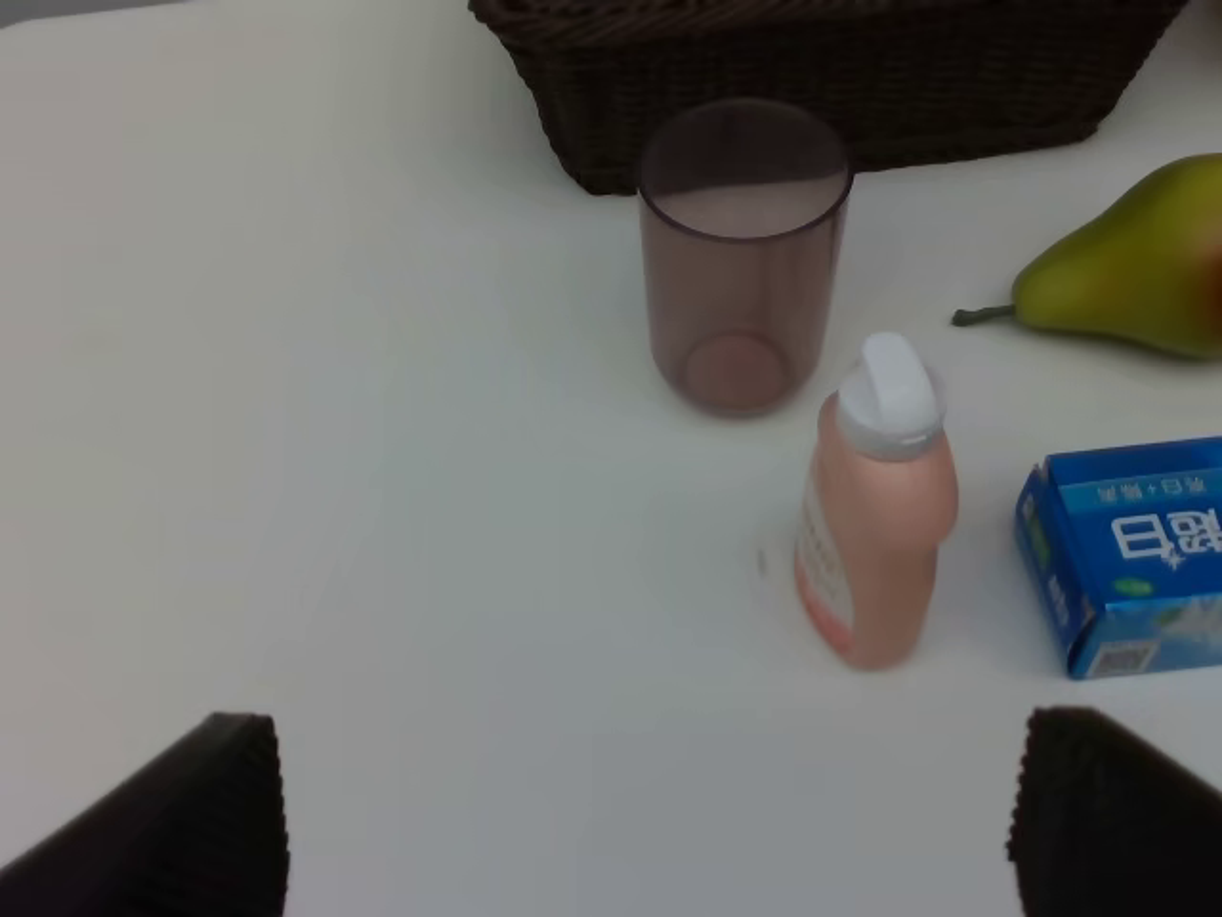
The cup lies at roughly 0.293m from the camera.
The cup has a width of 0.053m.
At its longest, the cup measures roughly 0.090m.
